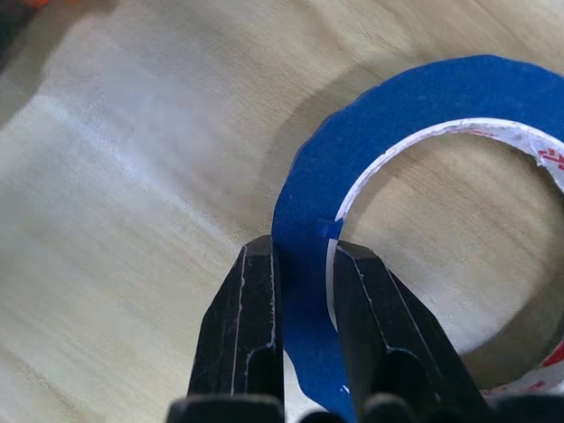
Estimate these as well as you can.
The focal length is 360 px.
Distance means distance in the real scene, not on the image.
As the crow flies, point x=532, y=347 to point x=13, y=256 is seventeen centimetres.
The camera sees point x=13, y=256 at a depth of twelve centimetres.
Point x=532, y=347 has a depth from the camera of eleven centimetres.
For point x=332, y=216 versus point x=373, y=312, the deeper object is point x=332, y=216.
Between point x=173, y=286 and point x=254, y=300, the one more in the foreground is point x=254, y=300.
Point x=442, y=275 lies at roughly twelve centimetres from the camera.
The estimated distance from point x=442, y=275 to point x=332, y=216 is five centimetres.
